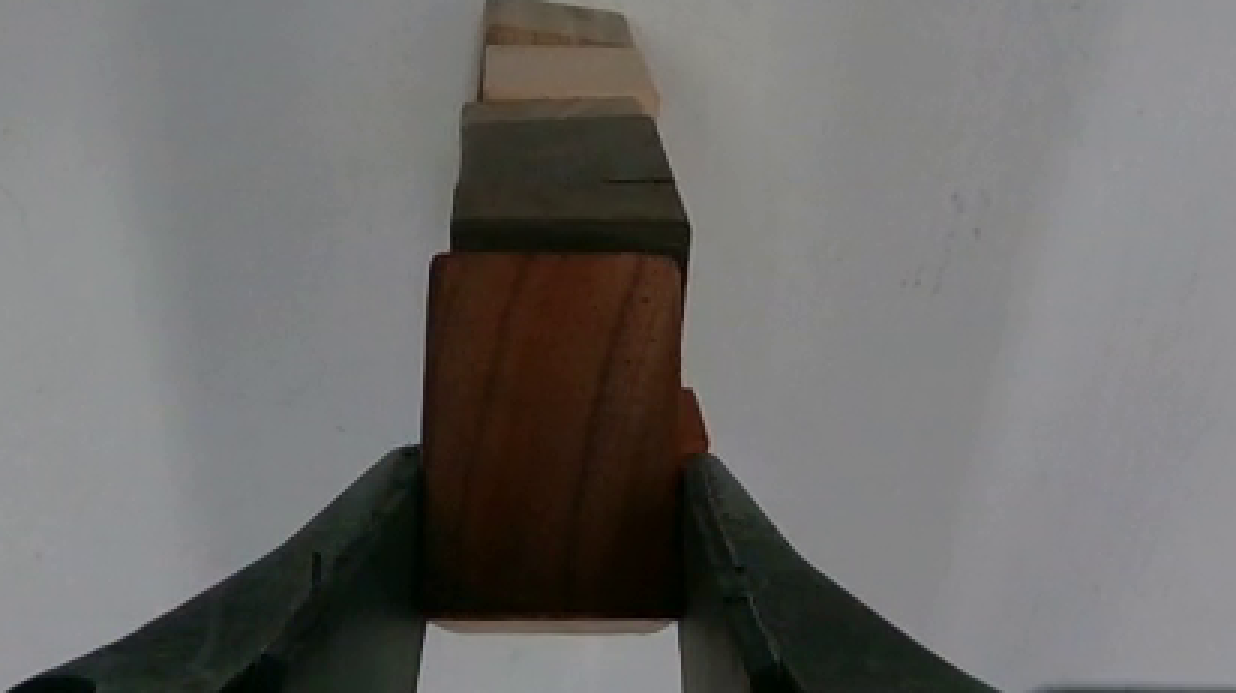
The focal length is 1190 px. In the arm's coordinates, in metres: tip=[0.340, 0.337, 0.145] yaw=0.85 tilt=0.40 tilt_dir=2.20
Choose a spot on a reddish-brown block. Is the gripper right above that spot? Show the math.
Reddish-brown block: pixel (550, 406)
Going straight down, the gripper lands at: (554, 472)
Gap right in the image ≈ 0.000 m
Gap up in the image ≈ 0.014 m
Image right, in the arm's axes = (cos(yaw), sin(yaw)) = (cos(0.85), sin(0.85)) = (0.660, 0.751)
Image up, in the arm's axes = (-sin(yaw), cos(yaw)) = (-0.751, 0.660)
Move = gap right × image right + gap up × image up = 0.000 × (0.660, 0.751) + 0.014 × (-0.751, 0.660) = (-0.011, 0.009) m
Goal = tip + move = (0.340, 0.337) + (-0.011, 0.009) = (0.329, 0.346) m
Length of the move = √((-0.011)² + 0.009²) = 0.014 m
Lined up (within 0.02 m)? 0.014 < 0.02, so yes
